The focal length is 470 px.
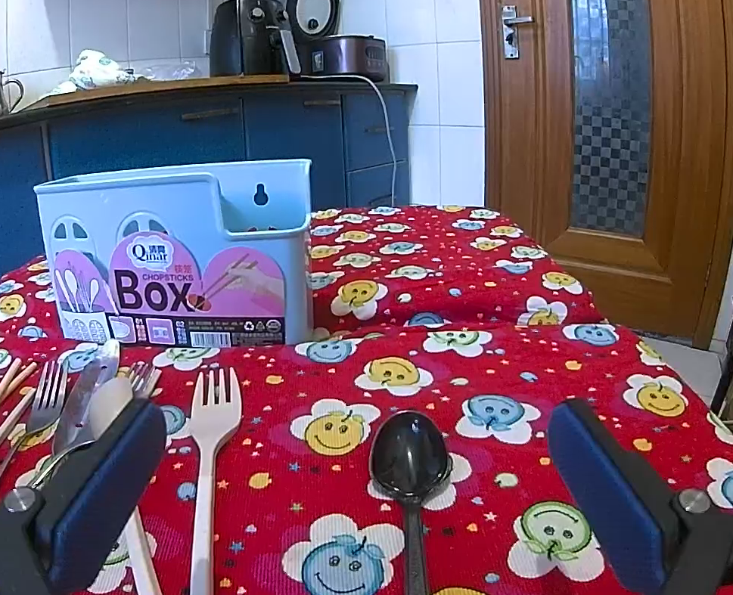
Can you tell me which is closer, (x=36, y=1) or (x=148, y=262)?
(x=148, y=262)

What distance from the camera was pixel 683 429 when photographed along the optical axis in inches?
6.85

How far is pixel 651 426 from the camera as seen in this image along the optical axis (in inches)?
7.12

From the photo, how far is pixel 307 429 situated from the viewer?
0.666 feet

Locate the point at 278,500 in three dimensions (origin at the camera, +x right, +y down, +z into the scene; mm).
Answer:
(-33, 77, 162)

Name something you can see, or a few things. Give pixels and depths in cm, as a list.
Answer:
- black spoon [411,502]: 15.3 cm
- cream plastic fork [210,472]: 16.8 cm

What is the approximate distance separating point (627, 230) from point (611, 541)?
4.820ft

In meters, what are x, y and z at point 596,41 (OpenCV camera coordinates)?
(0.701, -0.756, 1.117)

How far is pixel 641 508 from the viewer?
0.065 m

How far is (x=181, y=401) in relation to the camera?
22.4cm

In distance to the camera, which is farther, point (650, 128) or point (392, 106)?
point (392, 106)

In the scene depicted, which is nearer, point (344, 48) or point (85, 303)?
point (85, 303)

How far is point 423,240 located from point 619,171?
1.115m

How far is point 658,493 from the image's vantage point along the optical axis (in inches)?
2.64

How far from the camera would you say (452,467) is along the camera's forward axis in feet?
0.569

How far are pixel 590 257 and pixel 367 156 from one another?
0.792 meters

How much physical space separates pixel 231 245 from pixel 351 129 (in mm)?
1148

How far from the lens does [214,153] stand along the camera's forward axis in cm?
93.3
